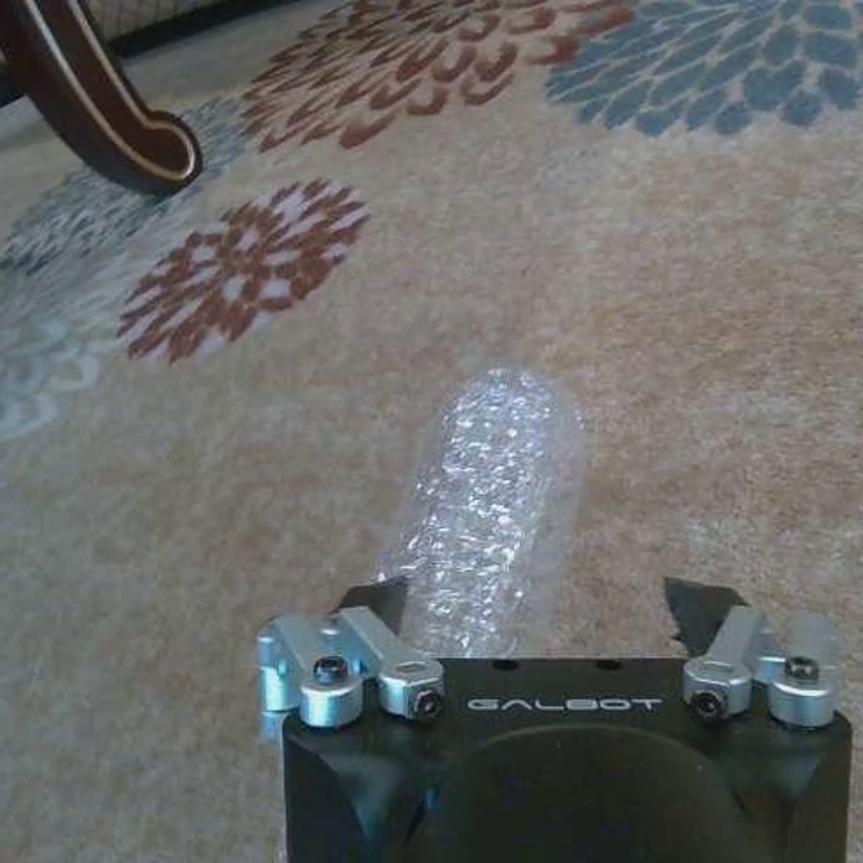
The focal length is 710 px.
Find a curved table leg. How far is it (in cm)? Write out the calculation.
Location: (141, 148)
Edge pixels: (47, 121), (118, 62)
Size in the image = sqrt((118 - 47)^2 + (121 - 62)^2) = 92 px
True size: about 8.4 cm
Distance from the camera = focal length * true size / size in the image = 710 * 8.4 / 92 = 64.8 cm
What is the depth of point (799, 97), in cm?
43.2
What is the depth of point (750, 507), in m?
0.267
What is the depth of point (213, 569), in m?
0.335
